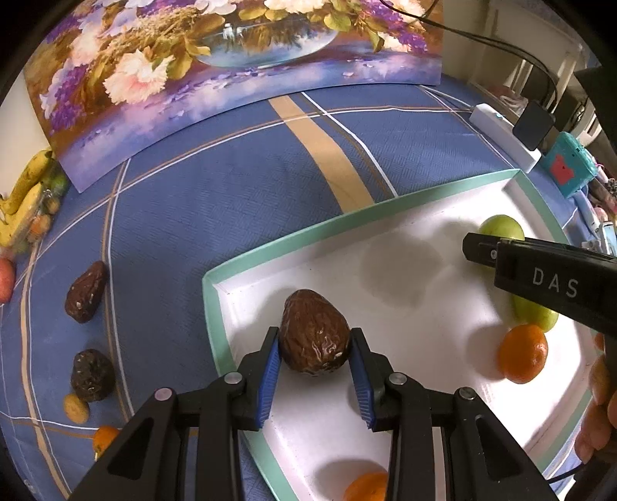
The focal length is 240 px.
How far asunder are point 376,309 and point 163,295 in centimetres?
14.1

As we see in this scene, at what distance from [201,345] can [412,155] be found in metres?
0.226

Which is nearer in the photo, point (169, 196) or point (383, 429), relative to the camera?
point (383, 429)

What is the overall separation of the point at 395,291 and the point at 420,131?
0.185m

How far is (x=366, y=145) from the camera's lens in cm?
18.6

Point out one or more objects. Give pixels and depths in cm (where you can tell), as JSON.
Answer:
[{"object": "flower painting", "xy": [231, 58]}, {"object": "wrinkled brown avocado", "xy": [314, 332], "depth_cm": 10.3}]

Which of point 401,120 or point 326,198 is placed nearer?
point 326,198

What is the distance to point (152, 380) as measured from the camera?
0.119m

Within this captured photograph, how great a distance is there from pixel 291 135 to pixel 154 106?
177mm

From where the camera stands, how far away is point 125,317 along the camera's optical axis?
13.4cm

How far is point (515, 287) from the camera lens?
6.8cm

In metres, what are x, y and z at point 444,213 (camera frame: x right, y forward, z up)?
(0.104, 0.161, 0.045)

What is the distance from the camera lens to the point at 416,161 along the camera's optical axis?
179 mm

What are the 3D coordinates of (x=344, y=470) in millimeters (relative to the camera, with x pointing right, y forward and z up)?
(18, 98, -114)

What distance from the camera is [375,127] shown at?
0.200m

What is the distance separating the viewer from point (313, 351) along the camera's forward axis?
100 millimetres

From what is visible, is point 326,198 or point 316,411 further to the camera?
point 326,198

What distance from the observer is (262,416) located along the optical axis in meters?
0.066
